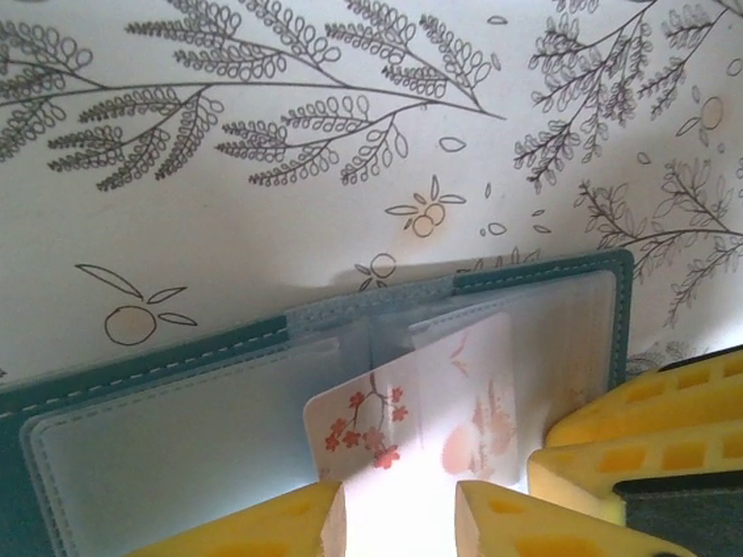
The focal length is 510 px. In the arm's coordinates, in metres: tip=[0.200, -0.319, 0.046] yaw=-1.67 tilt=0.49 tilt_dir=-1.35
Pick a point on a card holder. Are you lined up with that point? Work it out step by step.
Card holder: at (100, 460)
Where the gripper would land: (367, 462)
Offset right in the picture ≈ -0.048 m
Offset up in the picture ≈ 0.008 m
Picture right, in the arm's axes = (cos(yaw), sin(yaw)) = (cos(-1.67), sin(-1.67)) = (-0.099, -0.995)
Picture up, in the arm's axes = (-sin(yaw), cos(yaw)) = (0.995, -0.099)
Move = offset right × picture right + offset up × picture up = -0.048 × (-0.099, -0.995) + 0.008 × (0.995, -0.099) = (0.013, 0.047) m
Target = tip + move = (0.200, -0.319) + (0.013, 0.047) = (0.213, -0.272) m
Length of the move = √(0.013² + 0.047²) = 0.049 m
Lined up (within 0.02 m)? 0.049 ≥ 0.02, so no
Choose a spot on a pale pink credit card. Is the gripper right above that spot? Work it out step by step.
Pale pink credit card: at (423, 423)
Where the gripper would land: (367, 462)
Offset right in the picture ≈ 0.016 m
Offset up in the picture ≈ 0.004 m
Picture right, in the arm's axes = (cos(yaw), sin(yaw)) = (cos(-1.67), sin(-1.67)) = (-0.099, -0.995)
Picture up, in the arm's axes = (-sin(yaw), cos(yaw)) = (0.995, -0.099)
Move = offset right × picture right + offset up × picture up = 0.016 × (-0.099, -0.995) + 0.004 × (0.995, -0.099) = (0.002, -0.016) m
Target = tip + move = (0.200, -0.319) + (0.002, -0.016) = (0.202, -0.335) m
Length of the move = √(0.002² + (-0.016)²) = 0.016 m
Lined up (within 0.02 m)? 0.016 < 0.02, so yes
